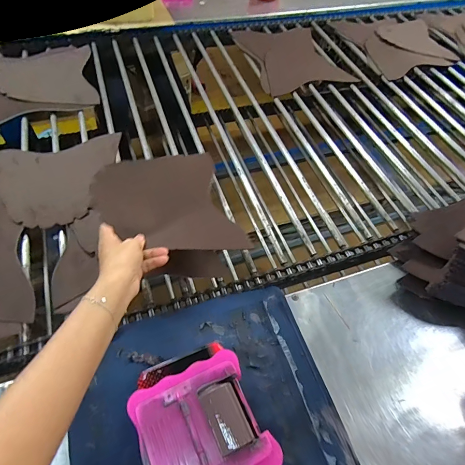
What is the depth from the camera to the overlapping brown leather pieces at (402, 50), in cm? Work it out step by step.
Opposite edges: (330, 23), (459, 59)
Actual span across the line of sight ≈ 41.9 cm
Span in pixels = √((459 - 330)² + (59 - 23)²) = 134 px
Focal length ≈ 330 px
Distance = focal length × actual span / span in pixels = 330 × 41.9 / 134 = 103.2 cm
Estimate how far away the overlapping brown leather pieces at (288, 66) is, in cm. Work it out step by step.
Opposite edges: (232, 32), (358, 81)
Actual span across the line of sight ≈ 38.7 cm
Span in pixels = √((358 - 232)² + (81 - 32)²) = 135 px
Distance = focal length × actual span / span in pixels = 330 × 38.7 / 135 = 94.6 cm
